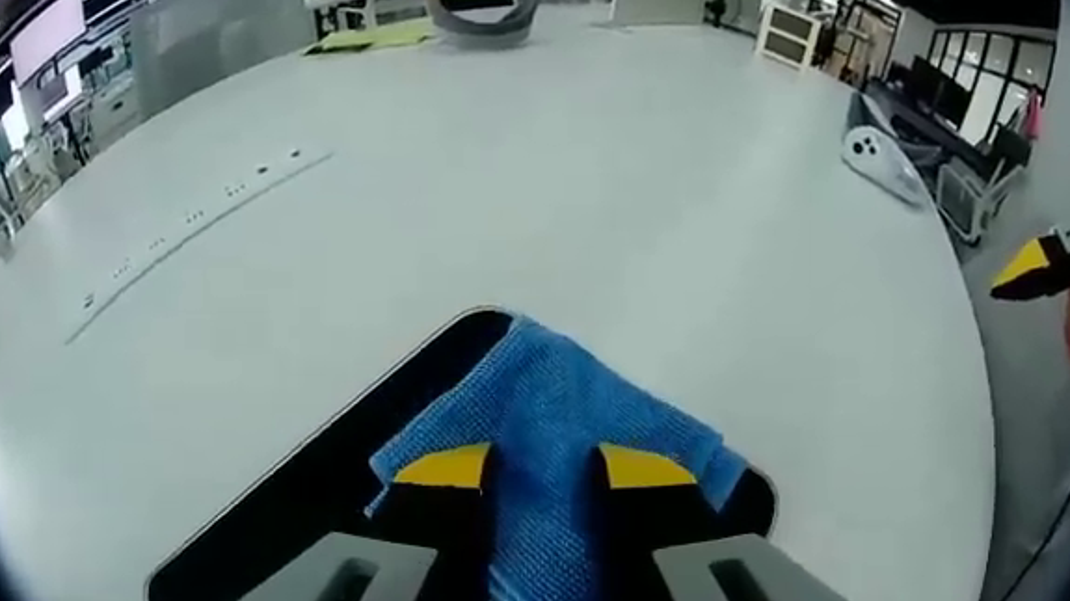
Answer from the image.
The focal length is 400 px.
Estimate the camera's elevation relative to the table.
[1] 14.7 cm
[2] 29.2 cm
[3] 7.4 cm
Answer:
[1] 14.7 cm
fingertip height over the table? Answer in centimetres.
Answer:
2.3 cm
